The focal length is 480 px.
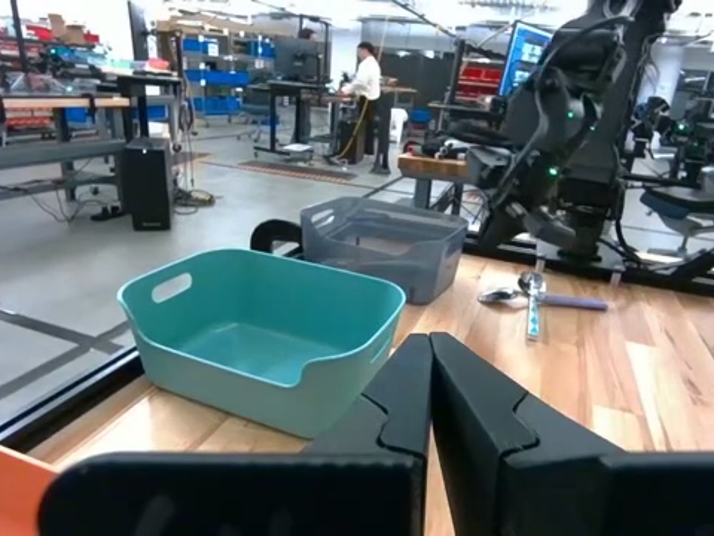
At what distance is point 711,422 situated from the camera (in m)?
0.382

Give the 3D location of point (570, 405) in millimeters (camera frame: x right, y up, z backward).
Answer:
(182, -117, -397)

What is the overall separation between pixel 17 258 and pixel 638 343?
316.6 cm

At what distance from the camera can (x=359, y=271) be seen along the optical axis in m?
0.586

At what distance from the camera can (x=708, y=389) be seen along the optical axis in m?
0.427

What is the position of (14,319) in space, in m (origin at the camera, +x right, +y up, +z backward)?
(-1.472, -0.222, -2.158)

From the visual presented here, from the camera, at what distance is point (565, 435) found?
0.060 meters

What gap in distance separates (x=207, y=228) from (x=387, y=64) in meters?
2.515

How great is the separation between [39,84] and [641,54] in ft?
11.445

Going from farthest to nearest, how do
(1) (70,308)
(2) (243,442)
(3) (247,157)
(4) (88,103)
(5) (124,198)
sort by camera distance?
(3) (247,157), (5) (124,198), (4) (88,103), (1) (70,308), (2) (243,442)

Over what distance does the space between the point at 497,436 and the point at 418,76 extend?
4.927 metres

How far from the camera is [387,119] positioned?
15.794 feet

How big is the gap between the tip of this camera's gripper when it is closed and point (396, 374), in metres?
0.029

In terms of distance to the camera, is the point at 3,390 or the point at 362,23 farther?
the point at 362,23

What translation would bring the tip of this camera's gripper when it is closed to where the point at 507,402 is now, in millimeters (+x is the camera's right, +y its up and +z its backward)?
(5, 0, 39)

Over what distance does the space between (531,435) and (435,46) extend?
4.976 metres

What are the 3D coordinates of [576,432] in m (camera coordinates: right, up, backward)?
(0.029, -0.021, -0.061)

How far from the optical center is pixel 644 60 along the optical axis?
2.037 feet

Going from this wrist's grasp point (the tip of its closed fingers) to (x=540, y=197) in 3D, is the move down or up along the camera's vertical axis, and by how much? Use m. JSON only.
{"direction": "up", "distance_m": 0.097}

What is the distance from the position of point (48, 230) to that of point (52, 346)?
5.204 feet

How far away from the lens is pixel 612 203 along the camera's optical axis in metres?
0.645

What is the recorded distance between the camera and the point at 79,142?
11.220 feet

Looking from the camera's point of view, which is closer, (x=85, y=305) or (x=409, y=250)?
(x=409, y=250)

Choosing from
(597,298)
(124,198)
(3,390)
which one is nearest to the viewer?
(597,298)

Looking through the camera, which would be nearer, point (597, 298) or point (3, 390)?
point (597, 298)

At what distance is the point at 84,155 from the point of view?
3404mm

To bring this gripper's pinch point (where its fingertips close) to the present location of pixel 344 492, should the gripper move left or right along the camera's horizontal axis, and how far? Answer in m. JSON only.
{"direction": "left", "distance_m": 0.018}
